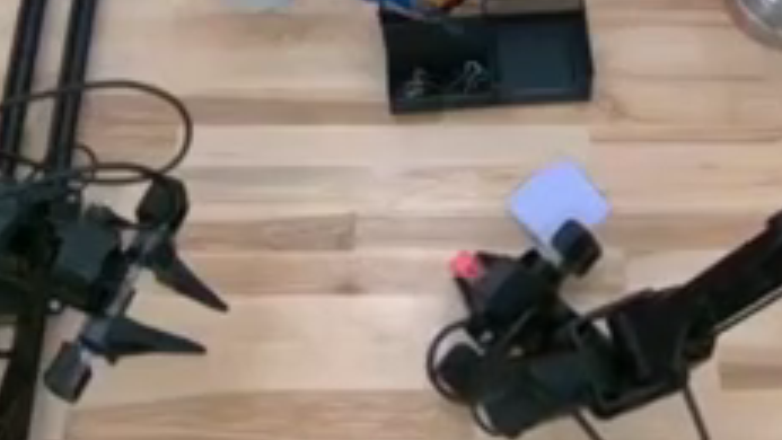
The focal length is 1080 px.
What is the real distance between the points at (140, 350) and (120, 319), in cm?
4.3
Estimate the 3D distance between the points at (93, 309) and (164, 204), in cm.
9.6
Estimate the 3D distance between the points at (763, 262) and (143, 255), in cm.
48.2
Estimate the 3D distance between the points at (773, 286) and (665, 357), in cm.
12.5
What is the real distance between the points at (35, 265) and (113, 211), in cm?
8.0
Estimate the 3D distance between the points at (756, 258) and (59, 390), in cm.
51.3
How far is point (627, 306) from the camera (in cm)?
84.8
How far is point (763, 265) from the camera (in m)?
0.737
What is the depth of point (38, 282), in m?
0.840
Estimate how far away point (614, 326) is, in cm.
85.8
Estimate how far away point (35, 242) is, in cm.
84.2
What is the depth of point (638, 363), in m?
0.838
